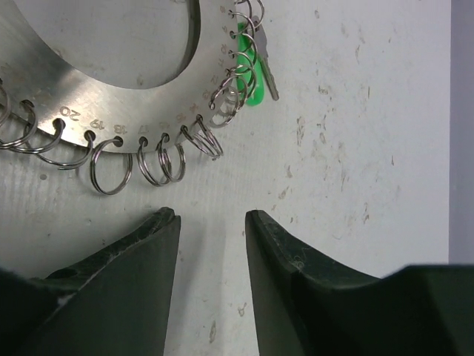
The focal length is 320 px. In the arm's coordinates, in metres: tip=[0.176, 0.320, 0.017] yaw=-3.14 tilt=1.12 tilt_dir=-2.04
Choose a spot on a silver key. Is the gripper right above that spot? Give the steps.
Silver key: at (260, 35)
Spot straight below the gripper: (188, 215)
Offset right in the image ≈ 0.055 m
Offset up in the image ≈ 0.112 m
Image right, in the arm's axes = (cos(yaw), sin(yaw)) = (cos(-3.14), sin(-3.14)) = (-1.000, -0.002)
Image up, in the arm's axes = (-sin(yaw), cos(yaw)) = (0.002, -1.000)
Move = offset right × image right + offset up × image up = 0.055 × (-1.000, -0.002) + 0.112 × (0.002, -1.000) = (-0.055, -0.112) m
New position = tip + move = (0.176, 0.320) + (-0.055, -0.112) = (0.121, 0.208) m
Length of the move = √((-0.055)² + (-0.112)²) = 0.125 m
Lined up (within 0.02 m)? 0.125 ≥ 0.02, so no
